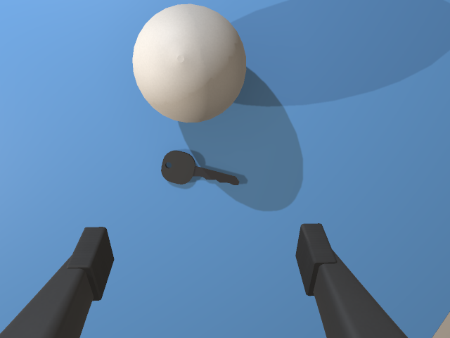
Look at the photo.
* **pixel (203,275)/the ball closer to jaws:** the ball
* **fingers to the key forward along the tool axis:** 8.4 cm
* **TCP to pixel (382,29) along tool axis:** 10.9 cm
* **sideways offset of the key from fingertips:** 1.2 cm to the left
